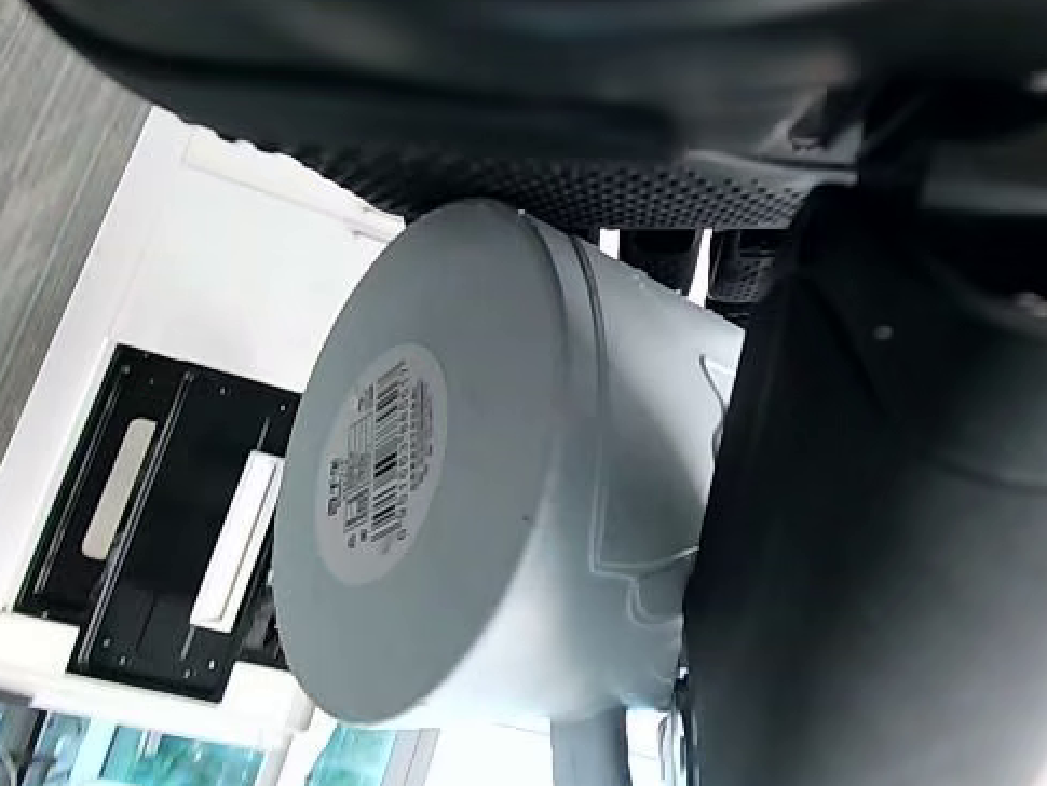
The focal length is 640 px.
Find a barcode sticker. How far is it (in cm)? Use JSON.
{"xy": [385, 448], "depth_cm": 8.4}
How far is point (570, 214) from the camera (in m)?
0.090
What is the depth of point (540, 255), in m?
0.073
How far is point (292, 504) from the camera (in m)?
0.099
